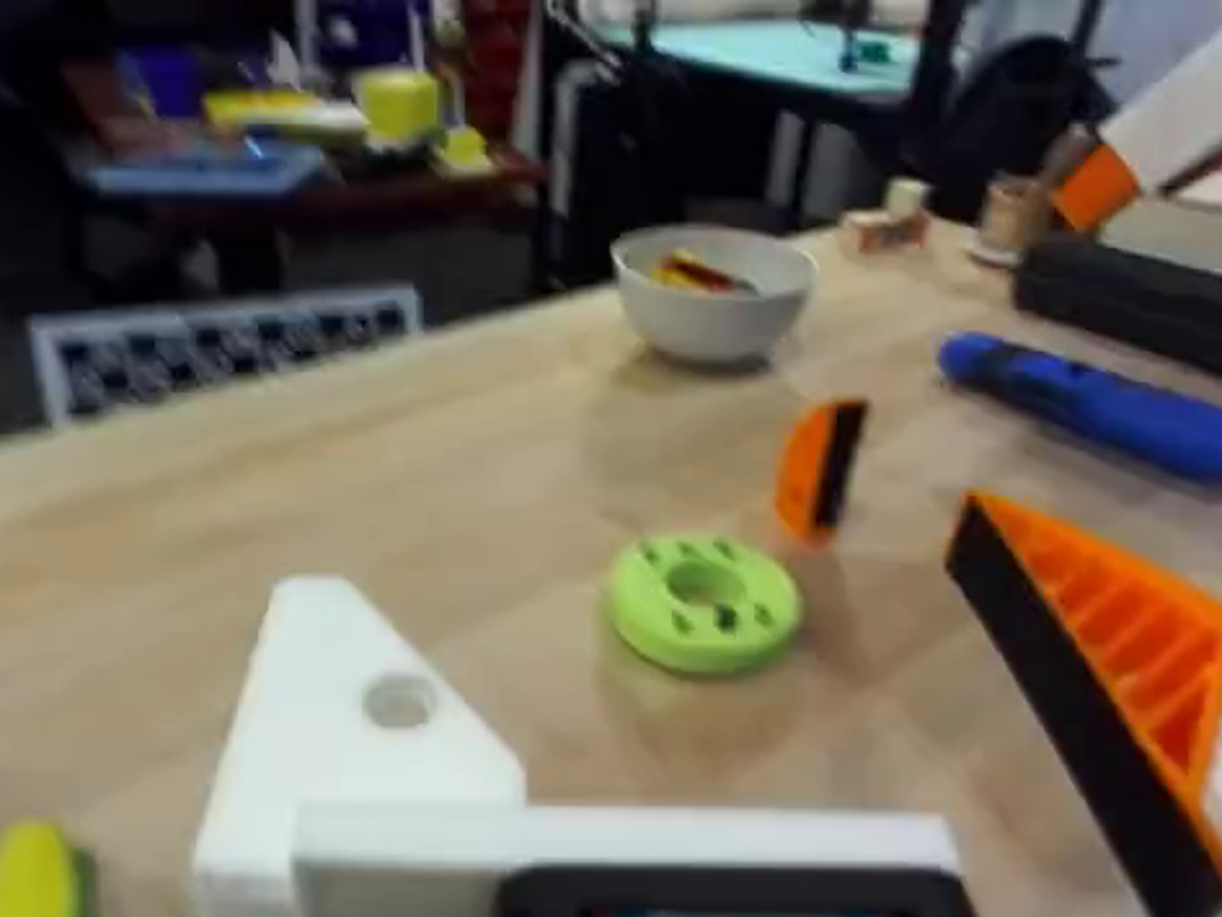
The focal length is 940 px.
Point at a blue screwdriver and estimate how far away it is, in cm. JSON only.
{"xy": [1109, 409], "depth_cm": 59.4}
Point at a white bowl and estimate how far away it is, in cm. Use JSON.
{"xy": [714, 290], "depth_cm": 70.5}
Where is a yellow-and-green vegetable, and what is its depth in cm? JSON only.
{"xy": [32, 882], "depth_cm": 29.7}
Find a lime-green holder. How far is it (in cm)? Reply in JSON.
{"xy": [706, 600], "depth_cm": 46.3}
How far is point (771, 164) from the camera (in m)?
2.827
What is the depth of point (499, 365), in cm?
70.4
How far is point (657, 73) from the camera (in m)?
2.216
